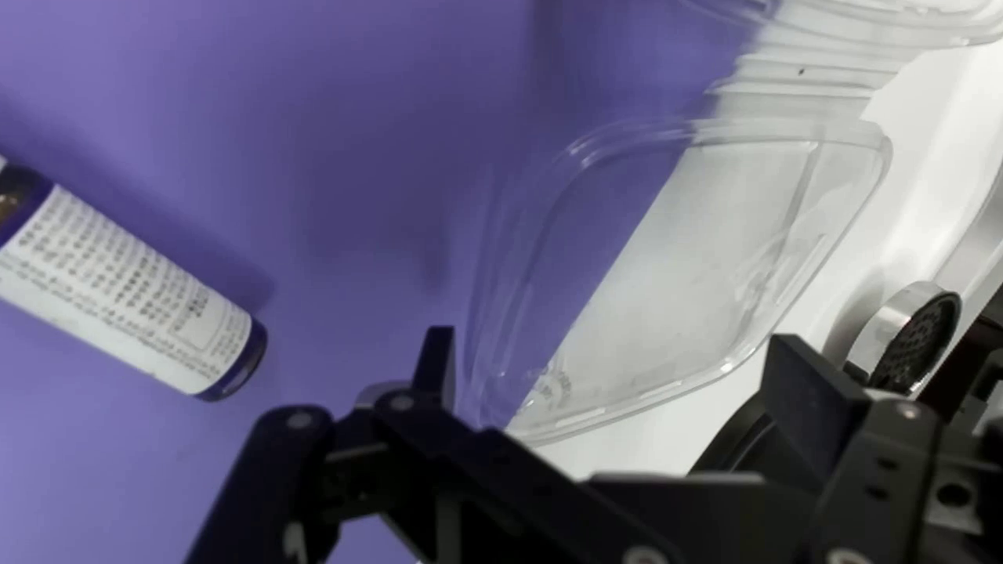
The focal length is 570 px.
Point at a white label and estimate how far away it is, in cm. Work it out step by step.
Position in the image: (85, 276)
Edge pixels: (91, 344), (153, 251)
Apparent size = √((153 - 91)² + (344 - 251)²) = 112 px
True size ≈ 2.3 cm
Depth = focal length · true size / apparent size = 570 · 2.3 / 112 = 11.7 cm
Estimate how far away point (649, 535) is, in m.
0.074
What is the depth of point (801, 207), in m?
0.285
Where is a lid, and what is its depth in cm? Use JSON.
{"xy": [660, 241], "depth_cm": 24.0}
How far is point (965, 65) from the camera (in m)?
0.309
